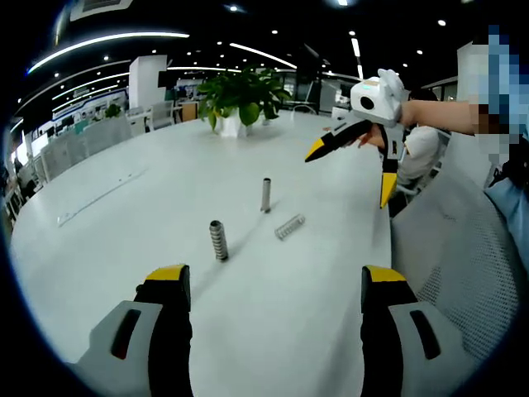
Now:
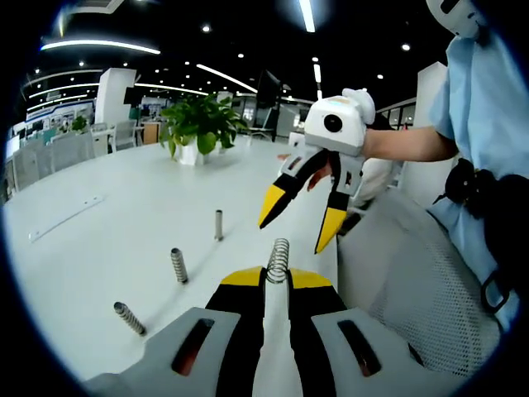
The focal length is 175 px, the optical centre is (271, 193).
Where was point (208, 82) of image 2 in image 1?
[244, 60]
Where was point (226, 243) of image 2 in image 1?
[273, 215]
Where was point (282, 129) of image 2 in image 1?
[324, 104]
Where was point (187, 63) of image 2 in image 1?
[219, 43]
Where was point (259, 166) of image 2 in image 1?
[305, 138]
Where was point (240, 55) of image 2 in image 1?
[274, 32]
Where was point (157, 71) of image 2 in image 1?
[189, 53]
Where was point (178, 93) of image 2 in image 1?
[214, 72]
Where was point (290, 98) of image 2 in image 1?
[330, 72]
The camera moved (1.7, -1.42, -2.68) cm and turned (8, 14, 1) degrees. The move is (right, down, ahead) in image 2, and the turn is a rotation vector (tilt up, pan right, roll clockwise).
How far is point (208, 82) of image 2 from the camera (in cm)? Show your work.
In image 1: (244, 60)
Lens distortion: too large to triangulate
Depth by eye ≈ 524.2 cm
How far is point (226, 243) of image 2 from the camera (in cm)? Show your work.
In image 1: (273, 215)
Lens distortion: small
With the camera's turn undone = (273, 215) rotated by (-8, -14, -1) degrees = (229, 242)
Disparity in x = 229 - 226 = 3 px, too small to triangulate
Depth by eye ≈ 29.3 cm
